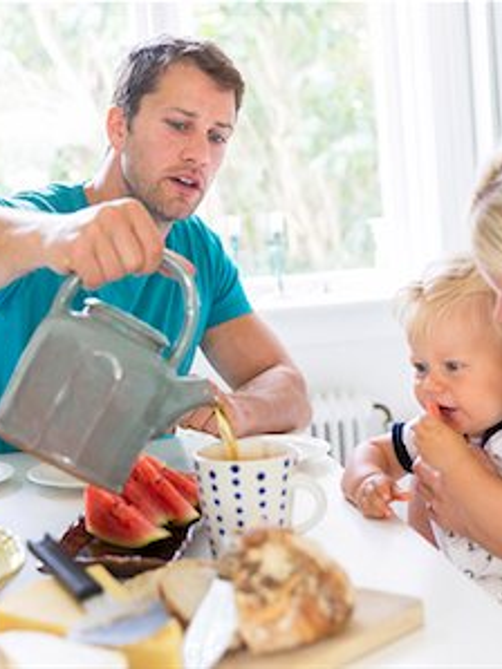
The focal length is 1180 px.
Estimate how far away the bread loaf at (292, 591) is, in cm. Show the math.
Edges: (266, 527), (304, 647)
Real span ≈ 9.8 cm
Span in pixels = √((304 - 266)² + (647 - 527)²) = 126 px
Distance from the camera = focal length × real span / span in pixels = 1180 × 9.8 / 126 = 91.8 cm
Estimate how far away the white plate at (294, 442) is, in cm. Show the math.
Edges: (259, 437), (333, 459)
Real span ≈ 10.7 cm
Span in pixels = √((333 - 259)² + (459 - 437)²) = 77 px
Distance from the camera = focal length × real span / span in pixels = 1180 × 10.7 / 77 = 164.0 cm
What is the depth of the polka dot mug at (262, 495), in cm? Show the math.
Edges: (194, 460), (330, 460)
Real span ≈ 13.3 cm
Span in pixels = 330 - 194 = 136 px
Distance from the camera = focal length × real span / span in pixels = 1180 × 13.3 / 136 = 115.4 cm
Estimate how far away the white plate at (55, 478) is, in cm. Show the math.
Edges: (28, 470), (84, 486)
Real span ≈ 7.7 cm
Span in pixels = √((84 - 28)² + (486 - 470)²) = 58 px
Distance from the camera = focal length × real span / span in pixels = 1180 × 7.7 / 58 = 156.7 cm
